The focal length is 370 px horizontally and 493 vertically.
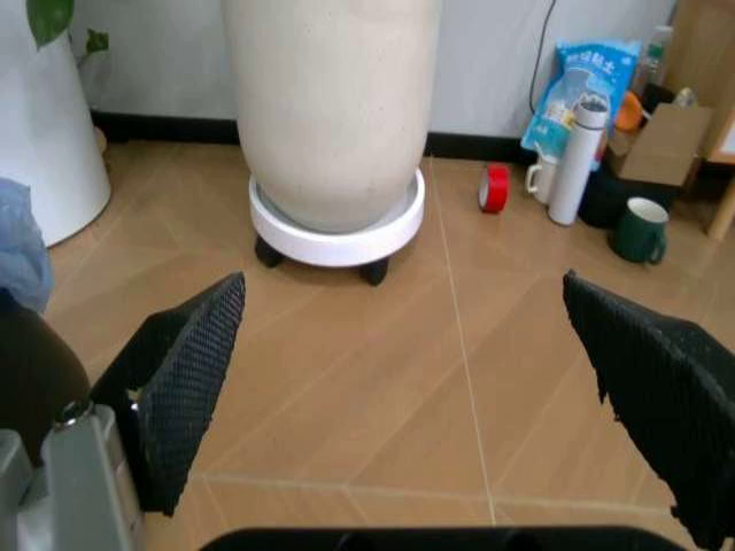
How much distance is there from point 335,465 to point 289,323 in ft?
0.815

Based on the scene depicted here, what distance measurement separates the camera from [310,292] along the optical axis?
779 mm

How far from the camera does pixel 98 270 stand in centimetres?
79.4

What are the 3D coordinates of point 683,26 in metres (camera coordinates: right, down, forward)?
(0.816, -0.488, 0.942)

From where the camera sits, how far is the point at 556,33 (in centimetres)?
102.4

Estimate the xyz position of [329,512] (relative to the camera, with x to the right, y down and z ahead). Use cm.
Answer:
(-5.2, 24.1, 50.7)

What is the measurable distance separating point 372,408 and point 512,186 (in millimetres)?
738

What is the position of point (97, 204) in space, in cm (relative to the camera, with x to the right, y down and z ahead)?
(-67.4, -14.0, 90.9)

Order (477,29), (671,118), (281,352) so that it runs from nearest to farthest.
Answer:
1. (281,352)
2. (671,118)
3. (477,29)

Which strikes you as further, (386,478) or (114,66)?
(114,66)

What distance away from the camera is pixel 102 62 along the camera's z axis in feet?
3.596

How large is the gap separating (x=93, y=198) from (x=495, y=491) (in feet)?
3.306

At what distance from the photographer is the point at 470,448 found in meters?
0.576

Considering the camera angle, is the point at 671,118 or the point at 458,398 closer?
the point at 458,398

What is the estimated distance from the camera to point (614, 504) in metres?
0.530

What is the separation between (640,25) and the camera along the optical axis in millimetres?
1011

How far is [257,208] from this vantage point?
2.488ft

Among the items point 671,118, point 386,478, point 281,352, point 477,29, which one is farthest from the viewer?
point 477,29

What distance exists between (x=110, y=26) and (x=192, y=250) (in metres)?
0.633

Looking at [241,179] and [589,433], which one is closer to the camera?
[589,433]

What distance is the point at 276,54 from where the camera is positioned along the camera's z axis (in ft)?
1.845

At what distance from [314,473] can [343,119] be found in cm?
41.2

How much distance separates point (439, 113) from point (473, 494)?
34.16 inches
